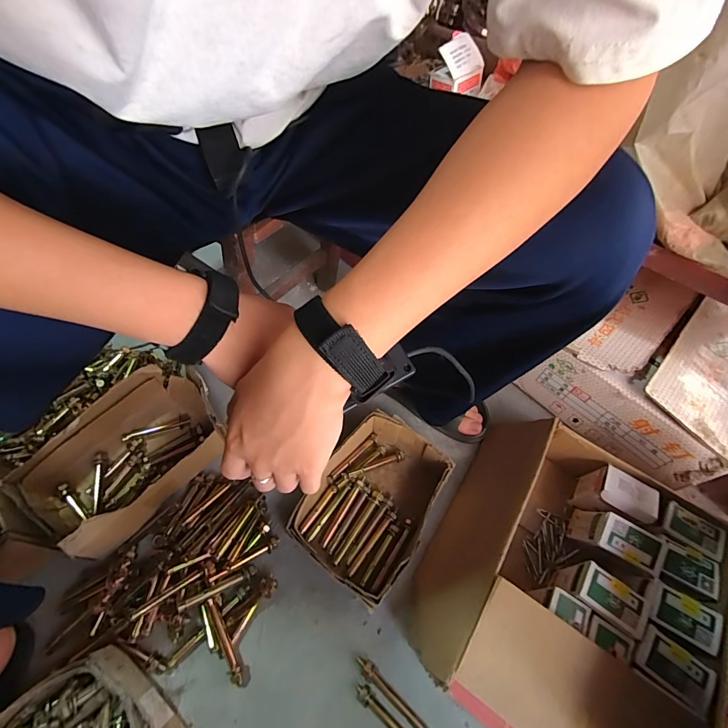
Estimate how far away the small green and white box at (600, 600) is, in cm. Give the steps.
Edge pixels: (558, 570), (645, 629)
Physical size ≈ 13.2 cm
Size in the image = √((645 - 558)² + (629 - 570)²) = 105 px
Focal length ≈ 370 px
Distance = focal length · physical size / size in the image = 370 · 13.2 / 105 = 46.5 cm
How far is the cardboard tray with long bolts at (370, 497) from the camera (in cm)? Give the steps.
Edge pixels: (423, 436), (327, 570)
Physical size ≈ 24.1 cm
Size in the image = √((423 - 327)² + (570 - 436)²) = 165 px
Distance = focal length · physical size / size in the image = 370 · 24.1 / 165 = 54.0 cm
